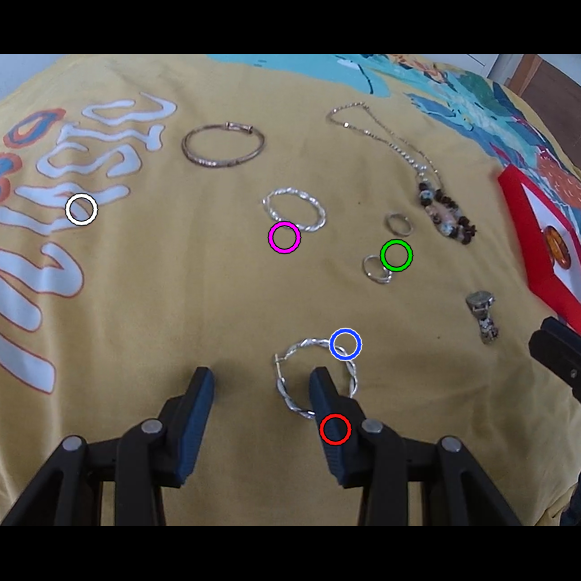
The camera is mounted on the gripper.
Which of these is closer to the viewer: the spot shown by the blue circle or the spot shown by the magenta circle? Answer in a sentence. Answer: The spot shown by the blue circle is closer.
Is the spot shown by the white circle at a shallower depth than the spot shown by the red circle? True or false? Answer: False
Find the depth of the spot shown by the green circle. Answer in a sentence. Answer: It's about 7 inches away.
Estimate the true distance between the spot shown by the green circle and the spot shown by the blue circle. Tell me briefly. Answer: roughly 3 inches
